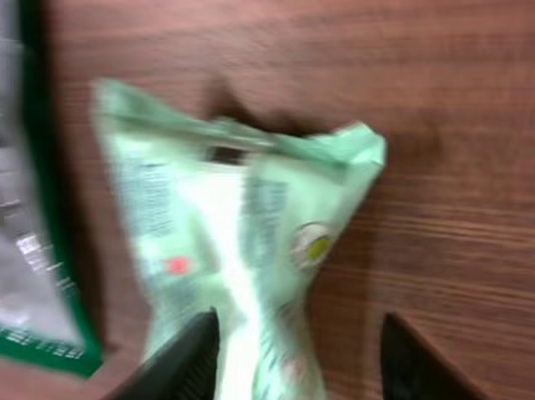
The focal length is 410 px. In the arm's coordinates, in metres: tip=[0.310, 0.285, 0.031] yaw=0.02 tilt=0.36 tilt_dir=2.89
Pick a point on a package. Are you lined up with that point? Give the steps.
Package: pixel (241, 196)
Going straight down, the gripper lands at: (344, 247)
Offset right in the picture ≈ -0.019 m
Offset up in the picture ≈ 0.028 m
Picture right, in the arm's axes = (cos(yaw), sin(yaw)) = (cos(0.02), sin(0.02)) = (1.000, 0.020)
Picture up, in the arm's axes = (-sin(yaw), cos(yaw)) = (-0.020, 1.000)
Move = offset right × picture right + offset up × picture up = -0.019 × (1.000, 0.020) + 0.028 × (-0.020, 1.000) = (-0.020, 0.028) m
New position = tip + move = (0.310, 0.285) + (-0.020, 0.028) = (0.290, 0.313) m
Distance to move = √((-0.020)² + 0.028²) = 0.034 m
Lined up (within 0.02 m)? 0.034 ≥ 0.02, so no
